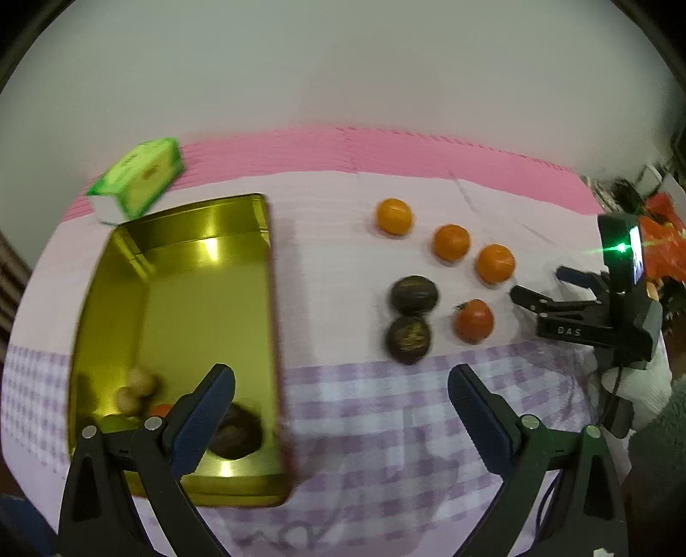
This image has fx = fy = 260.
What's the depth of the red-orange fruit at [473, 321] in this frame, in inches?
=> Approx. 7 in.
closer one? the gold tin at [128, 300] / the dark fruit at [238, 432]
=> The dark fruit.
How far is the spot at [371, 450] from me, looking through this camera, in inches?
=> Approx. 6 in.
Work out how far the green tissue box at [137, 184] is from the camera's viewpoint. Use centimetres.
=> Approx. 24 cm.
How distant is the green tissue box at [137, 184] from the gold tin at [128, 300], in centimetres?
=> Approx. 16 cm.
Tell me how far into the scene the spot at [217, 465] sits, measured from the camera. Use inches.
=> Approx. 5 in.
